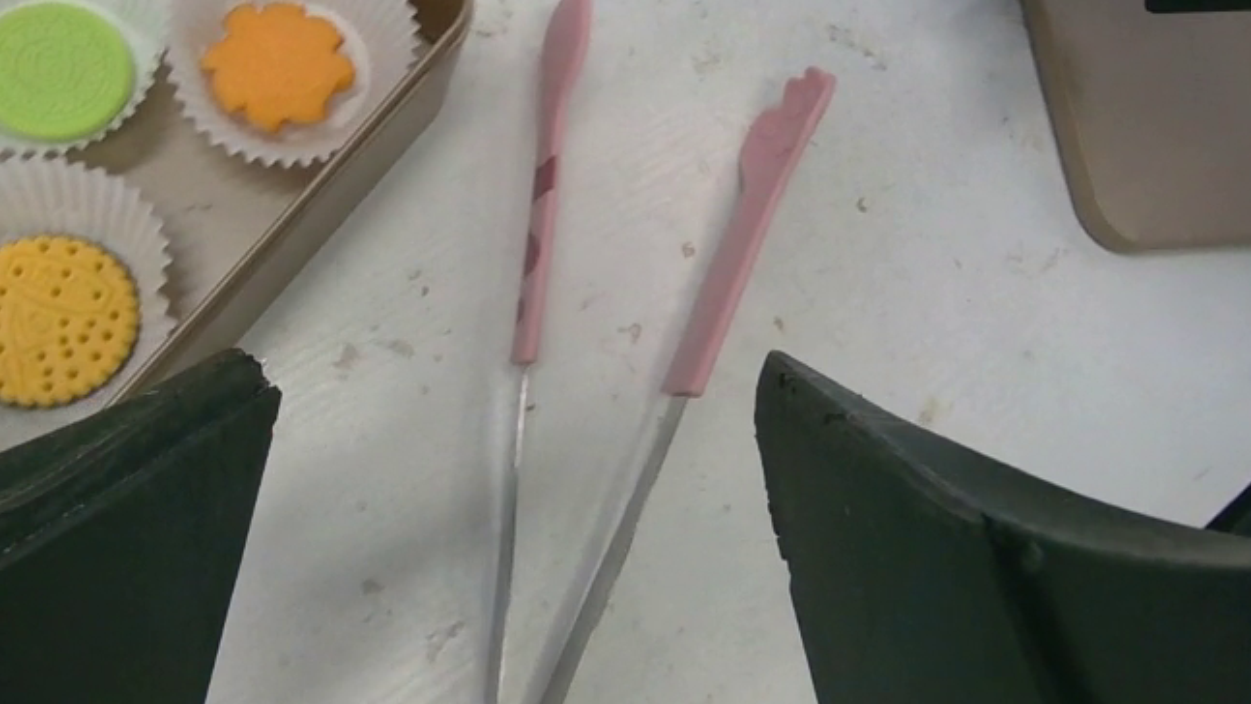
### Is the claim 'the orange cookie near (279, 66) is not on the left side of the photo' correct?
No

### Would the centre of the photo get closer to the orange cookie if the orange cookie were nudged slightly rightward?
Yes

